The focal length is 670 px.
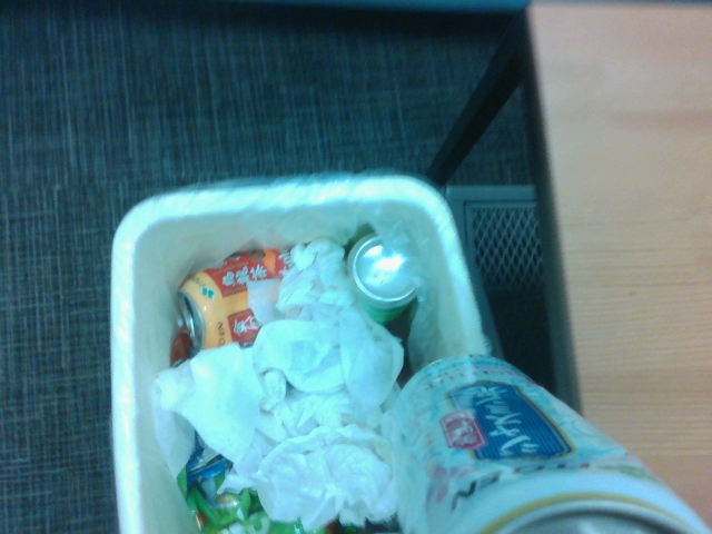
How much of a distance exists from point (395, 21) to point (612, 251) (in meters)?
0.582

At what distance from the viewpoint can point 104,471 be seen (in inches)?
28.89

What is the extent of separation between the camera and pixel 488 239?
2.449ft

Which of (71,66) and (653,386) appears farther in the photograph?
(71,66)

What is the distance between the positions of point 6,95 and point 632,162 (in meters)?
0.714

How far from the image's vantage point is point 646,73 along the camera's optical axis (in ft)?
1.196

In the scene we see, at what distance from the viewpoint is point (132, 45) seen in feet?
2.661

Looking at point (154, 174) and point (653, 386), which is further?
point (154, 174)

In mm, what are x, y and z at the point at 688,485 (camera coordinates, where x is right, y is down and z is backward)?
(163, 111, -335)

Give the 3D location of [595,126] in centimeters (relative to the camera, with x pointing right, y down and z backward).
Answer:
(12.5, -7.1, -35.8)

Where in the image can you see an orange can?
[223, 306]

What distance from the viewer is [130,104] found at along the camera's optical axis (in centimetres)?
79.9

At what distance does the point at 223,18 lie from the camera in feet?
2.712

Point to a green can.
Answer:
(382, 274)

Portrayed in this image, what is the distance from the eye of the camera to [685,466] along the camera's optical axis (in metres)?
0.336

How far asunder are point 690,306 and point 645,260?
1.26 inches

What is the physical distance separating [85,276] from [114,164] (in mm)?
134

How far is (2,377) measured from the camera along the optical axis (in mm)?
738
